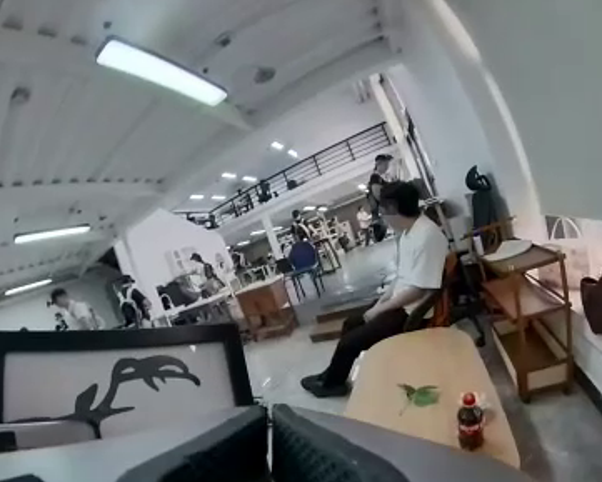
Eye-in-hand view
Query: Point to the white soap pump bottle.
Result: white soap pump bottle not visible
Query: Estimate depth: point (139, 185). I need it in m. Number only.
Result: 3.68
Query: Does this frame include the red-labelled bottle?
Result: yep
